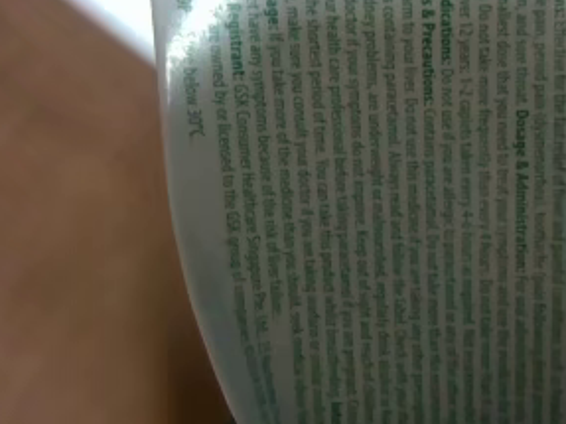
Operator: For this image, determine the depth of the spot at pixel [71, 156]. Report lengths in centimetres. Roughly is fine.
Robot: 20
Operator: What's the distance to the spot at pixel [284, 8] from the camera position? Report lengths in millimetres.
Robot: 70
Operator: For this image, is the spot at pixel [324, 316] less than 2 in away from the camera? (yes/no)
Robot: no
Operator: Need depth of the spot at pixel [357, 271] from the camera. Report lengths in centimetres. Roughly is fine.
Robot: 8
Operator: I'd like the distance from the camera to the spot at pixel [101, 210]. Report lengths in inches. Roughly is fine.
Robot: 8
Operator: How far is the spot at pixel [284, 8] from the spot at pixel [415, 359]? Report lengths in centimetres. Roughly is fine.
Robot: 4
